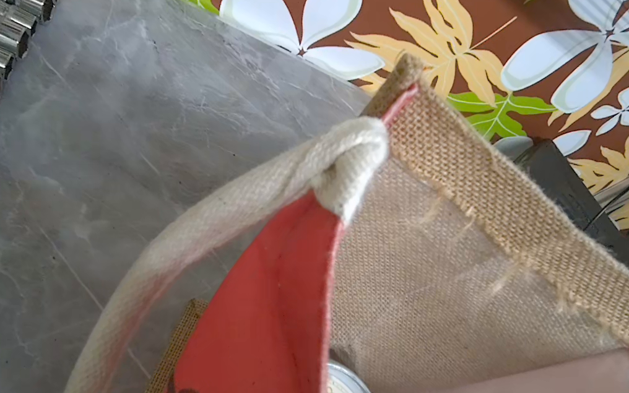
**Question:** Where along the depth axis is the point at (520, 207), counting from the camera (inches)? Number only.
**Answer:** 6.5

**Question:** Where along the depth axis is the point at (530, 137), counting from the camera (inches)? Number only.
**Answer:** 29.1

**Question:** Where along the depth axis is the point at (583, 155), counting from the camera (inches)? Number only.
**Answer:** 31.1

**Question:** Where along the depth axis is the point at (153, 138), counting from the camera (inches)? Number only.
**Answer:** 14.4

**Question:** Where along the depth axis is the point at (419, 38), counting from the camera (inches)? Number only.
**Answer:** 22.6

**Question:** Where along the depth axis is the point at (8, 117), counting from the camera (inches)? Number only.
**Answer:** 12.1

